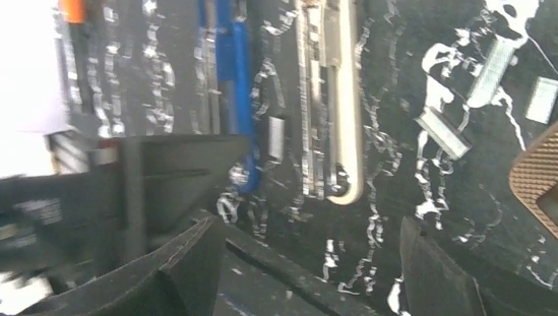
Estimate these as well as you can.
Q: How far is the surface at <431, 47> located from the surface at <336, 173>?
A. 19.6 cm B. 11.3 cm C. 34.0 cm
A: B
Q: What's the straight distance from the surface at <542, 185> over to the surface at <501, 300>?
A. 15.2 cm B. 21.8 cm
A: A
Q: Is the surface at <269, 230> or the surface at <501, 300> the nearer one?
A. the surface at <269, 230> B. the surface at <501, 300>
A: B
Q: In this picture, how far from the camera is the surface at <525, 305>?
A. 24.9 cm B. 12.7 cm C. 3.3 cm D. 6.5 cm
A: D
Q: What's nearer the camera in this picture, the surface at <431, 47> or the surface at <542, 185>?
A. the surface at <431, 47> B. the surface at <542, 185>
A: B
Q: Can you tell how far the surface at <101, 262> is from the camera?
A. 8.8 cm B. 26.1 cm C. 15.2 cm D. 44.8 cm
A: B
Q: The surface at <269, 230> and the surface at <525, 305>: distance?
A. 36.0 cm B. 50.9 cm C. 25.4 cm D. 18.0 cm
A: A
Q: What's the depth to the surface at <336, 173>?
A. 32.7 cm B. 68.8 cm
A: A
